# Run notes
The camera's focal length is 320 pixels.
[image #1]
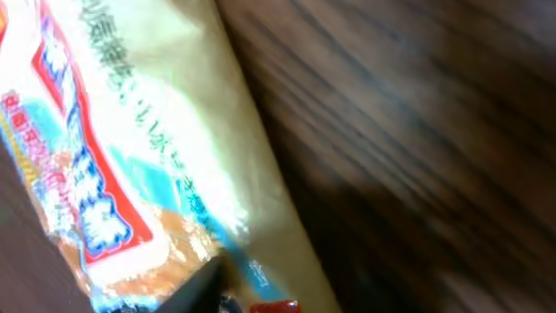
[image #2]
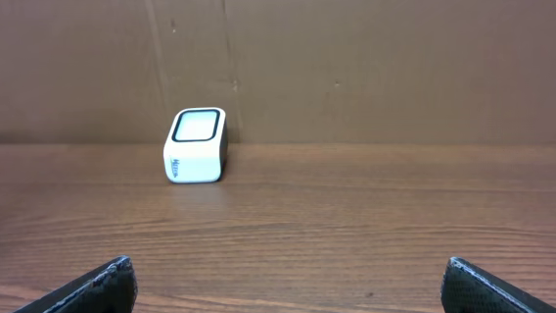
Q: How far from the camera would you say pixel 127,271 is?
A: roughly 9.2 cm
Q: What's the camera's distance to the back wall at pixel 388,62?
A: roughly 55.0 cm
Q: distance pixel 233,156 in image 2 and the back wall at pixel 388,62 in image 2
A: roughly 32.6 cm
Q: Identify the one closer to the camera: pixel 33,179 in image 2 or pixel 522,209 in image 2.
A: pixel 522,209 in image 2
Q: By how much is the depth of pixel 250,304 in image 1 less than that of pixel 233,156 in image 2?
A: 50.3 cm
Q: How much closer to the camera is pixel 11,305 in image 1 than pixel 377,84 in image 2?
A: 29.4 cm
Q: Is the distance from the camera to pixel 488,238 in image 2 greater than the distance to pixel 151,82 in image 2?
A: no
